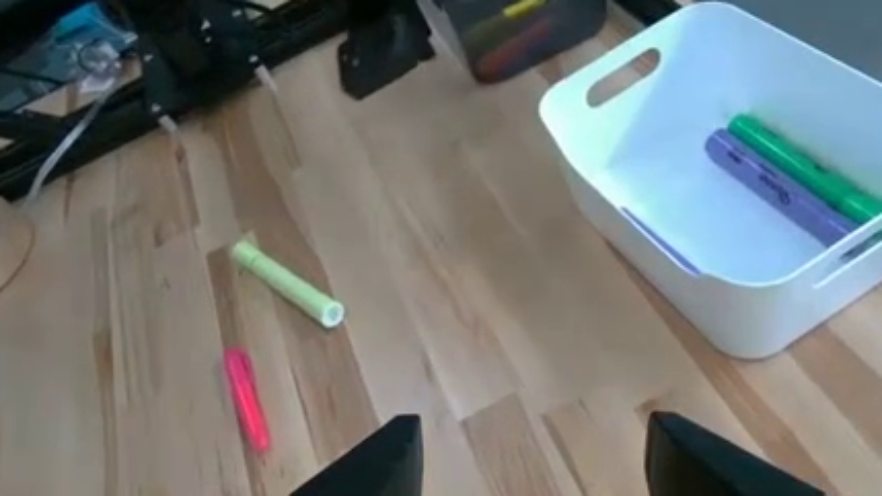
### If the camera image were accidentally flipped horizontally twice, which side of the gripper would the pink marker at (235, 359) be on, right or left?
left

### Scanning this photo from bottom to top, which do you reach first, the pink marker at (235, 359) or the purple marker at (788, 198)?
the pink marker

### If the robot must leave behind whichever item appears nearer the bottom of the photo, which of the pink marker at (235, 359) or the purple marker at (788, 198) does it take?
the purple marker

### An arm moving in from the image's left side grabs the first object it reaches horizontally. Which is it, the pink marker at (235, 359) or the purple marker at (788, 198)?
the pink marker

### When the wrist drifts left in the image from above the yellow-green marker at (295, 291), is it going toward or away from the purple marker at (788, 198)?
away from

